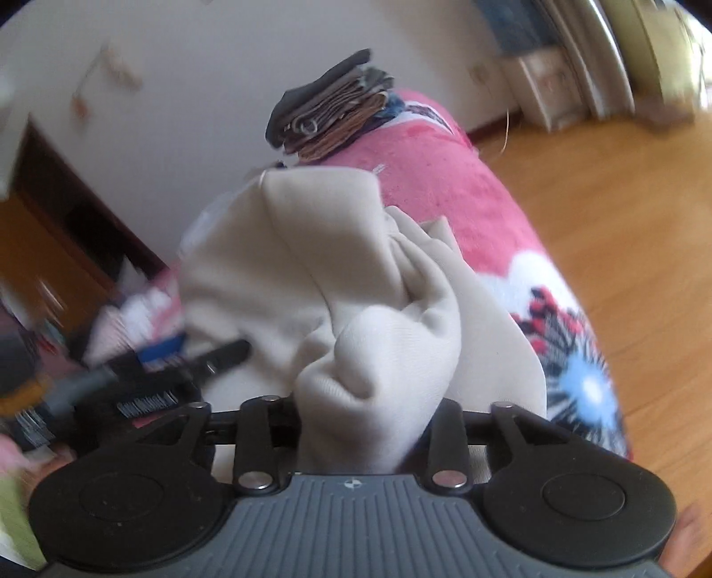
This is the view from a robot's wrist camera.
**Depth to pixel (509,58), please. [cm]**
I'd estimate 97.9cm.

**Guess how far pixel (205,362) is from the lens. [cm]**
I'd estimate 17.7cm.

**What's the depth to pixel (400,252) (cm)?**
Roughly 15.5cm from the viewpoint.

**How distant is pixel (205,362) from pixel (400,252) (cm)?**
Estimated: 12.4cm.

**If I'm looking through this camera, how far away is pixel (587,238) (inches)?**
27.9in or so.

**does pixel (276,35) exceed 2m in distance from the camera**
no

